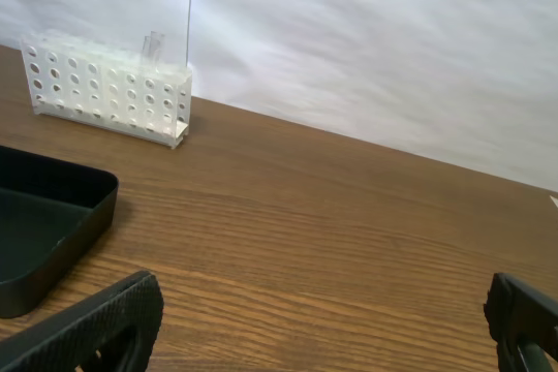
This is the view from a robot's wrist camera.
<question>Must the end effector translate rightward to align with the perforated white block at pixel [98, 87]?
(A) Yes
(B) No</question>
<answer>B</answer>
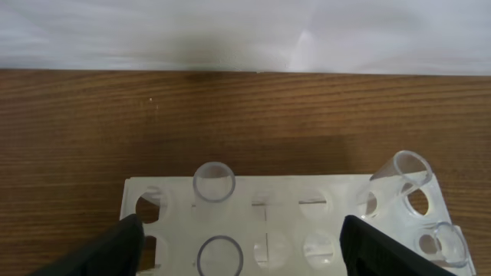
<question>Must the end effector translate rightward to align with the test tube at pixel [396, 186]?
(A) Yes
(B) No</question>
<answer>A</answer>
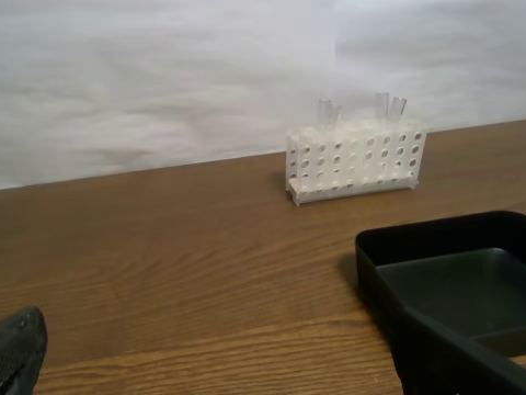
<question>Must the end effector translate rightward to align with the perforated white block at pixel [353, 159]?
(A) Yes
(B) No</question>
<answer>A</answer>
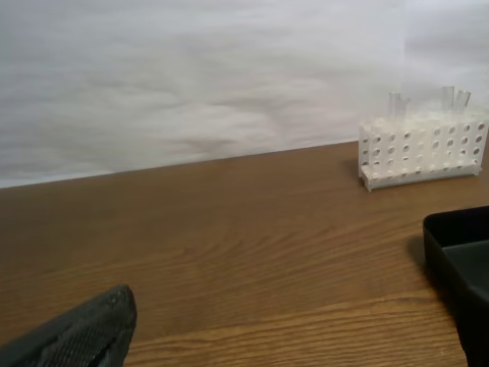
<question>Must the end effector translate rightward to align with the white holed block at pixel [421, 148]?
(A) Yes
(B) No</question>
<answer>A</answer>
